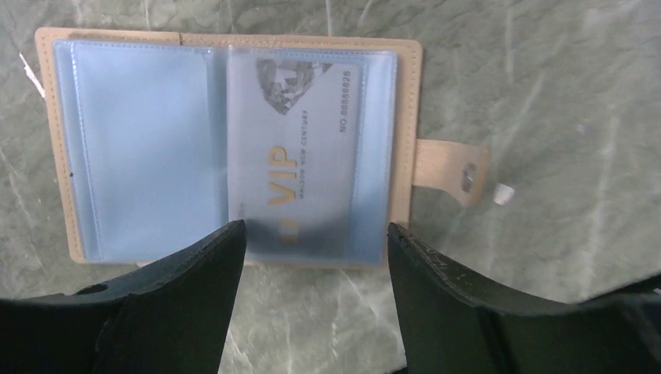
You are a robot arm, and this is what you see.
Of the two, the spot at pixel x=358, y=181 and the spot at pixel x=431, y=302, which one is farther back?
the spot at pixel x=358, y=181
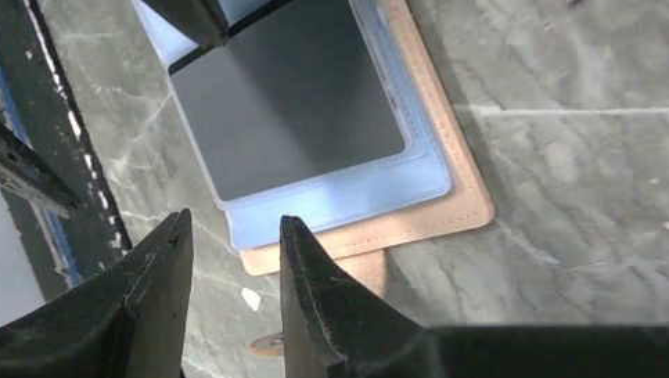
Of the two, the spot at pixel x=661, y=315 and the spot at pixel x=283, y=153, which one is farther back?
the spot at pixel x=283, y=153
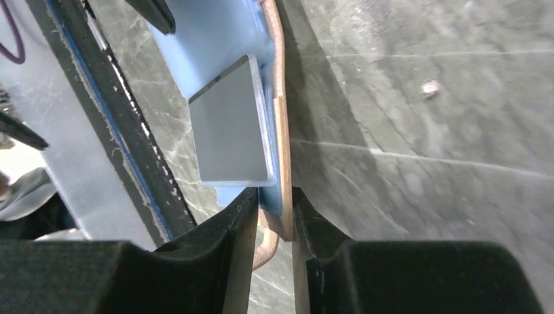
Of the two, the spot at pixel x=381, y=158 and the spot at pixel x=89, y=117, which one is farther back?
the spot at pixel x=89, y=117
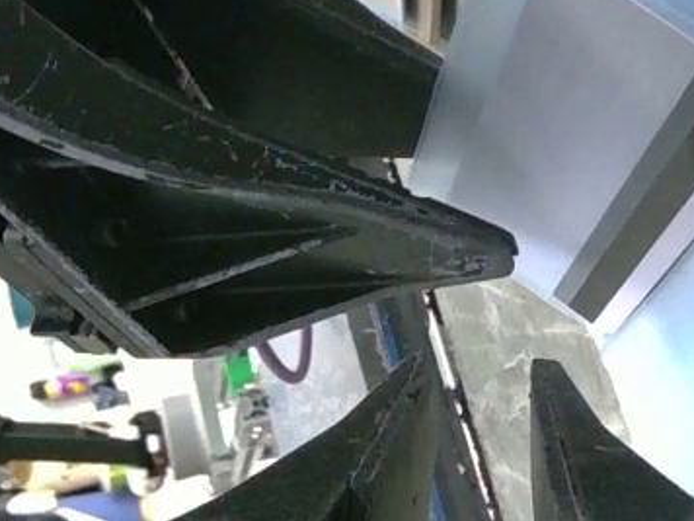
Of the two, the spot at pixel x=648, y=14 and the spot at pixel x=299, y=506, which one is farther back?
the spot at pixel x=648, y=14
